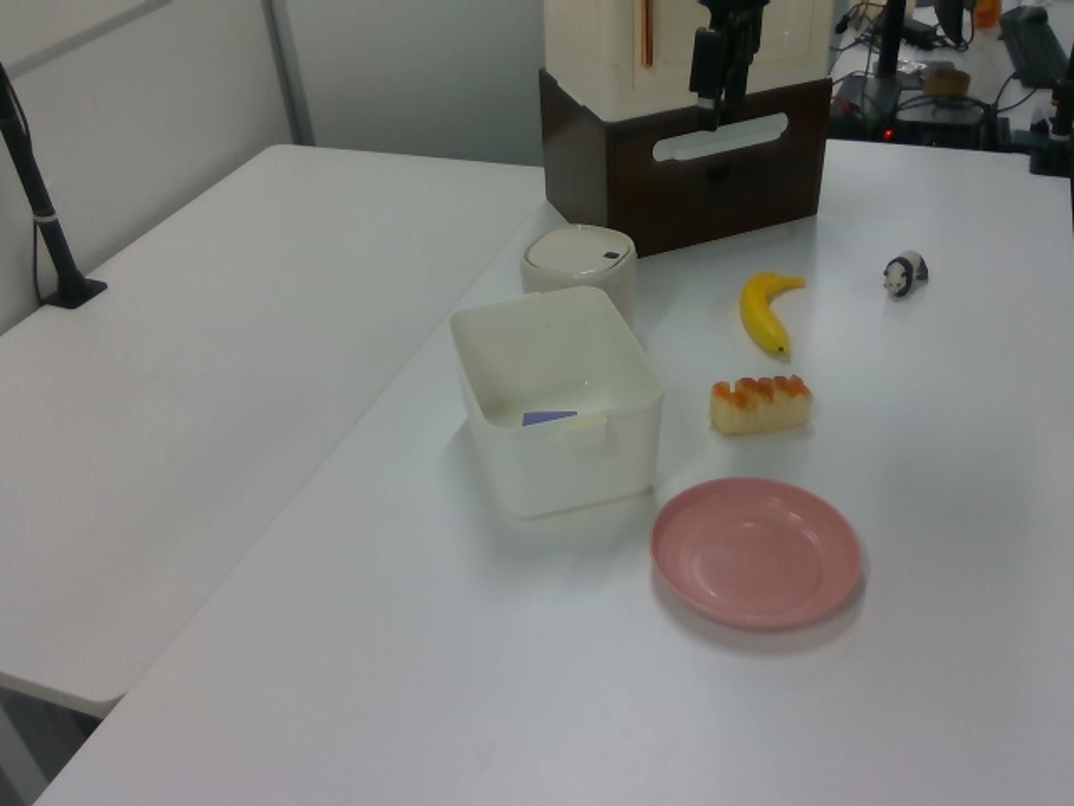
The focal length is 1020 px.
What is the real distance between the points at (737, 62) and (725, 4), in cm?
11.6
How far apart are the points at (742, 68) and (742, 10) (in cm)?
11.0
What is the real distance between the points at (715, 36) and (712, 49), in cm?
1.2
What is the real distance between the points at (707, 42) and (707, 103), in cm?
6.8
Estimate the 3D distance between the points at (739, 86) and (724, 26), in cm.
12.0
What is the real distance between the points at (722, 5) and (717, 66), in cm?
5.7
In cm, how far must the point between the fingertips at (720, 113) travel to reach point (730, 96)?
4.4
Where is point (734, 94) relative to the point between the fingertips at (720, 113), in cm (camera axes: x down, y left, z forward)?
-2.8, -2.0, 2.8
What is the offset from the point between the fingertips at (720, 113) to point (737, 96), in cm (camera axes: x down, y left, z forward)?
-2.6, -2.3, 2.7
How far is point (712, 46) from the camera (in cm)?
97.7
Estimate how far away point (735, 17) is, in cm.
100.3
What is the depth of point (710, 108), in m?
1.025
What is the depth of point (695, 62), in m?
0.991
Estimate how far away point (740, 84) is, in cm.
110.1
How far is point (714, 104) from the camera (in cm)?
102.9
